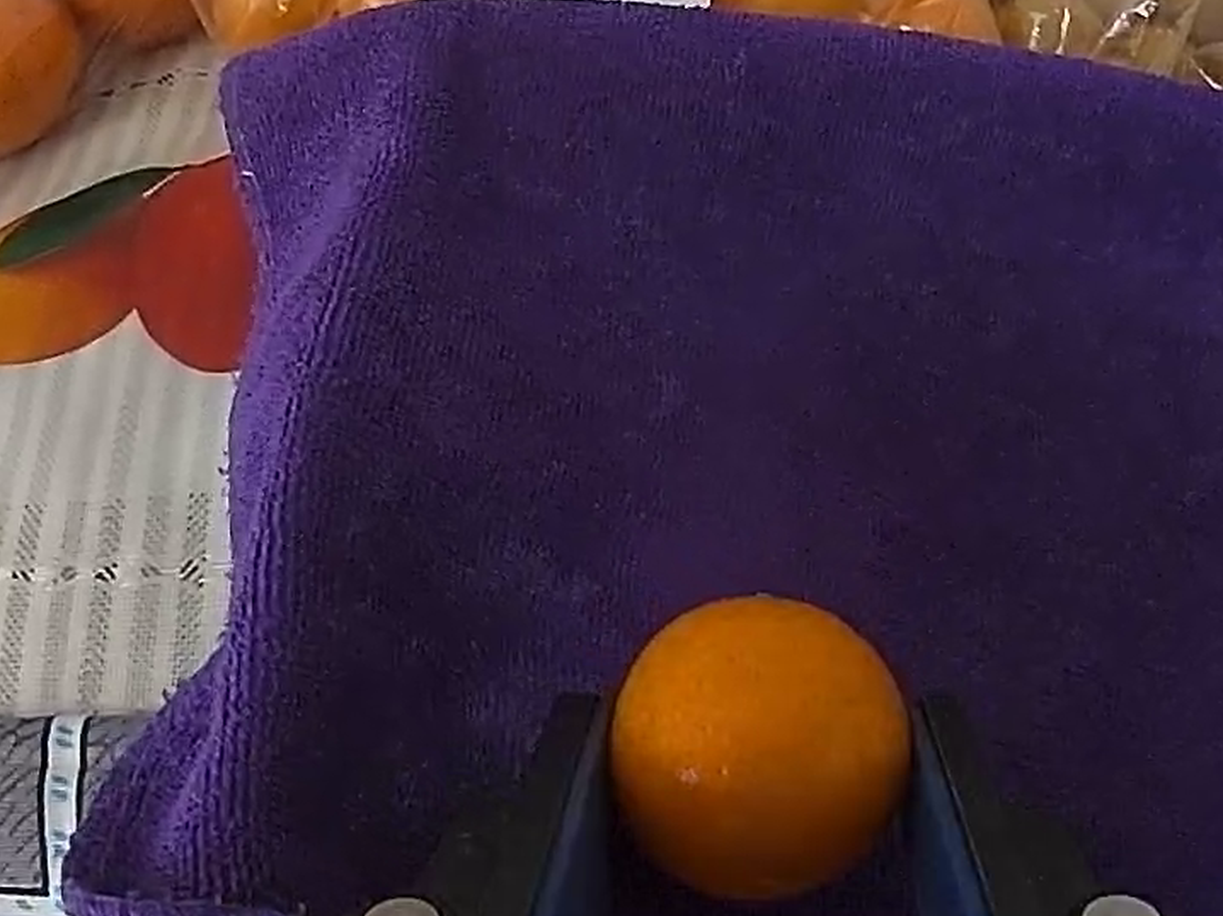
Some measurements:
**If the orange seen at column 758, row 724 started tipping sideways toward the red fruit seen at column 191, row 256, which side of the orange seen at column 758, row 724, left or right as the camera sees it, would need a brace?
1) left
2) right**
1

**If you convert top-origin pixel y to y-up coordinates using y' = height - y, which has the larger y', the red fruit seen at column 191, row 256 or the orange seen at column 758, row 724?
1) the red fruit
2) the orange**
1

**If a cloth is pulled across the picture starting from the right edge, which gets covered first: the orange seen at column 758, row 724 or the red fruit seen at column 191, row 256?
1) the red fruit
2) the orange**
2

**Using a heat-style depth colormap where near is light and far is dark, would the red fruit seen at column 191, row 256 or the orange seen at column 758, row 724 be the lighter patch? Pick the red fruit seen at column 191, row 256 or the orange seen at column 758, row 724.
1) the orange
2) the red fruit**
1

